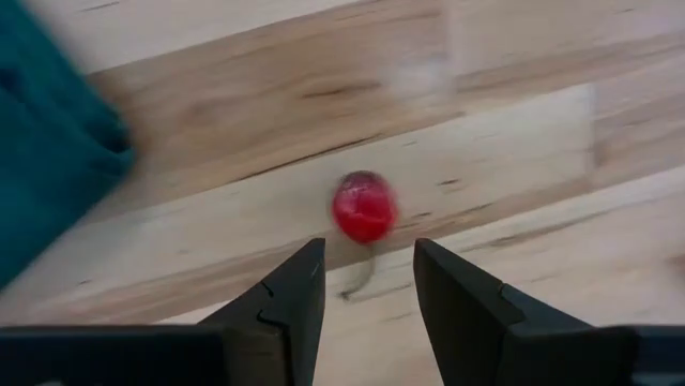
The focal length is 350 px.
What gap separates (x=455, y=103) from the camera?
0.12m

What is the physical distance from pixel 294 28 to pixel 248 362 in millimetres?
98

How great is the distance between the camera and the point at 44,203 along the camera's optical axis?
10.3cm

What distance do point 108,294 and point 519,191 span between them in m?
0.16

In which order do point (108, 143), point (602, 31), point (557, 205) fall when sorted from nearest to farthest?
point (108, 143) < point (602, 31) < point (557, 205)

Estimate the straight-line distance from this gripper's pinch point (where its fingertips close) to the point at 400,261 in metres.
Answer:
0.03

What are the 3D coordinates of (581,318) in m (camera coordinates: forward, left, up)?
(0.164, -0.113, -0.059)

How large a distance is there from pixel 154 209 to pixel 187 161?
21 mm

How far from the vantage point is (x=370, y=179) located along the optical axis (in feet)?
0.38

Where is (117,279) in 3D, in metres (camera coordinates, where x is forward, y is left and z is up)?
(0.125, 0.083, -0.030)

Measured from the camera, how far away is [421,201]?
0.13 meters

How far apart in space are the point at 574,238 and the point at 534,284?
2.6 centimetres

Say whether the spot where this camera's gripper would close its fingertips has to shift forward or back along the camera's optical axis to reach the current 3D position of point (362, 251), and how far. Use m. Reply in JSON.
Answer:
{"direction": "forward", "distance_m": 0.026}

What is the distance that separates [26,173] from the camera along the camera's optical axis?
100mm

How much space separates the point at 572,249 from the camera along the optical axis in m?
0.15

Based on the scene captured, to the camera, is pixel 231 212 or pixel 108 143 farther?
pixel 231 212

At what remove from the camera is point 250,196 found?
123 millimetres

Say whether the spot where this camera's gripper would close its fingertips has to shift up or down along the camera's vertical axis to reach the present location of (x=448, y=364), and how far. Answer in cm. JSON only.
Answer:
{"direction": "down", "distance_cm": 2.0}

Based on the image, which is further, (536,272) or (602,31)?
(536,272)

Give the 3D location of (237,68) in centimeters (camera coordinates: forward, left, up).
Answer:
(10.9, 3.4, 4.0)

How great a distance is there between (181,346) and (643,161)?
0.583 feet

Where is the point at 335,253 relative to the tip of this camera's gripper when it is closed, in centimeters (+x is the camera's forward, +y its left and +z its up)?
(2.5, 1.4, -0.3)

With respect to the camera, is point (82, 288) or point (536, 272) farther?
point (536, 272)

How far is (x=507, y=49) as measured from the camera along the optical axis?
11.9 centimetres

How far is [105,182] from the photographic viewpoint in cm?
10.4

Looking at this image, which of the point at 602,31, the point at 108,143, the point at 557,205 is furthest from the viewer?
the point at 557,205
